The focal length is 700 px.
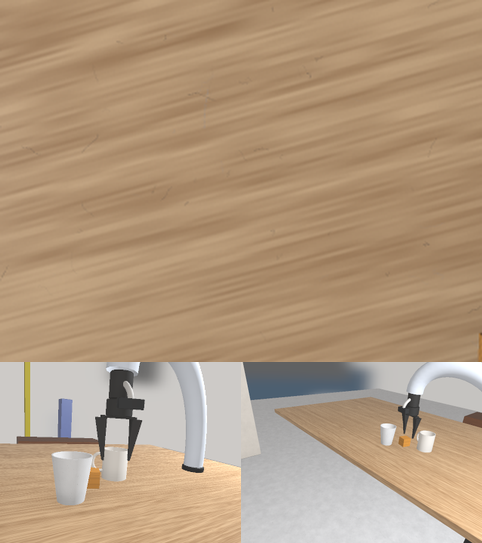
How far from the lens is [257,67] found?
209 mm

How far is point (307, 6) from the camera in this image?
205 mm

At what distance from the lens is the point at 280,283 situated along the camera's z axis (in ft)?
0.710

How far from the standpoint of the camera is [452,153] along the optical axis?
20.5 cm

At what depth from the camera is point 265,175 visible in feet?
0.699

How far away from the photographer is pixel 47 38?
217 mm

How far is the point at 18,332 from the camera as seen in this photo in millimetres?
229

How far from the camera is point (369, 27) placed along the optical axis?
0.204 meters

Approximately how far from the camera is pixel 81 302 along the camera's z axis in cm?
22.5
